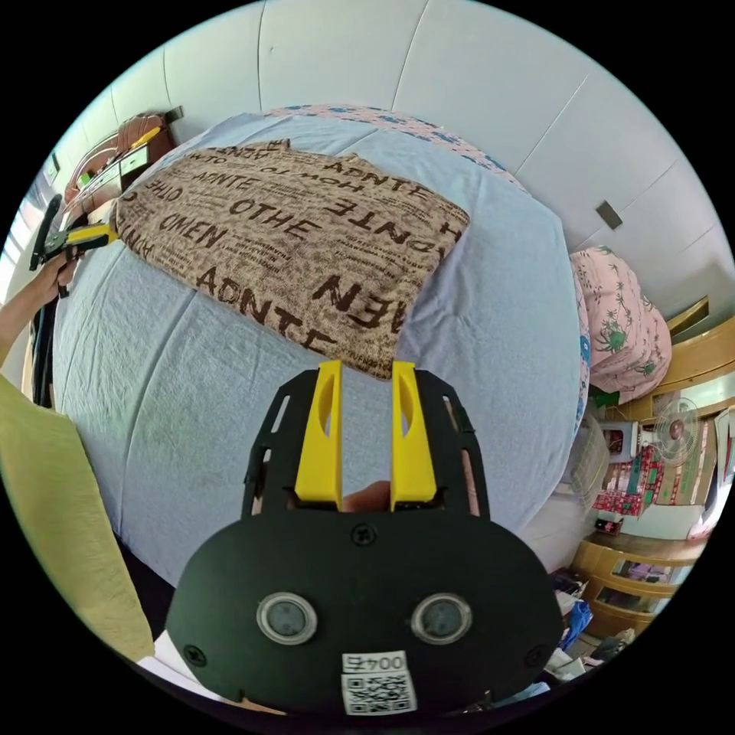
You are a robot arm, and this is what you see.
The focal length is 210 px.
the spot at pixel [517, 281] camera range (cm): 27.7
depth of the spot at pixel [403, 373] (cm): 10.4
range to the spot at pixel [460, 386] (cm): 22.8
depth reading for the spot at pixel [253, 483] (cm): 6.2
the spot at pixel [354, 481] depth (from camera) (cm): 19.3
the spot at pixel [309, 441] to the spot at pixel [354, 481] dist (cm): 14.2
camera distance difference the spot at pixel [249, 353] vs the spot at pixel [309, 441] (cm): 12.9
